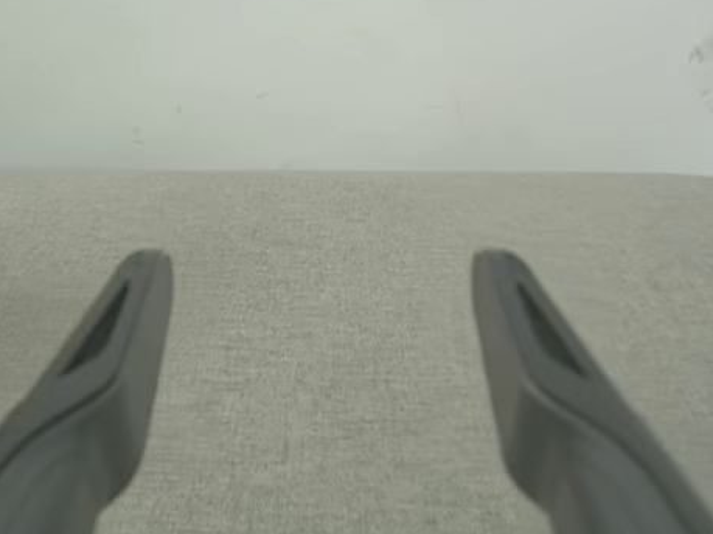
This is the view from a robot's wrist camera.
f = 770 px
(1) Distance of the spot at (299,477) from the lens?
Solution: 0.246 m
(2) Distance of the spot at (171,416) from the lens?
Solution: 0.264 m
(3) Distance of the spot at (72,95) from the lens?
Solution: 0.613 m
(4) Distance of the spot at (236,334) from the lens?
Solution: 0.301 m
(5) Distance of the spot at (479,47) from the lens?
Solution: 0.606 m
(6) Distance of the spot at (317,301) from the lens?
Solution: 0.325 m
